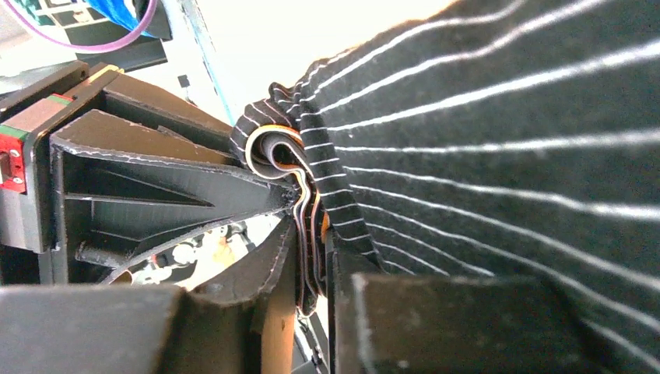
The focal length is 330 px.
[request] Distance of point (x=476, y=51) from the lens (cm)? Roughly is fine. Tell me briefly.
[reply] Relative to the camera, point (x=476, y=51) sits at a depth of 5 centimetres.
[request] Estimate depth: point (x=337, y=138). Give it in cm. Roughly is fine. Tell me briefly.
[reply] The depth of point (x=337, y=138) is 10 centimetres.
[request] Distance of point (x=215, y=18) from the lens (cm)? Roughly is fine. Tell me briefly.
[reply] Point (x=215, y=18) sits 24 centimetres from the camera.
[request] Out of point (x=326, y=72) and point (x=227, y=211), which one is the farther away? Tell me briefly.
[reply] Seen from the camera, of point (x=326, y=72) and point (x=227, y=211) the further one is point (x=227, y=211).
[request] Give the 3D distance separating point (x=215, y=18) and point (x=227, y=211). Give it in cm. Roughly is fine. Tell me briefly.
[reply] Taking depth into account, point (x=215, y=18) and point (x=227, y=211) are 18 centimetres apart.
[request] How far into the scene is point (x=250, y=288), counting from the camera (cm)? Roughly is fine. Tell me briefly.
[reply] The z-distance from the camera to point (x=250, y=288) is 7 centimetres.
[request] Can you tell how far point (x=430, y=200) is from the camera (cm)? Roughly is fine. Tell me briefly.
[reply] Point (x=430, y=200) lies at roughly 7 centimetres from the camera.
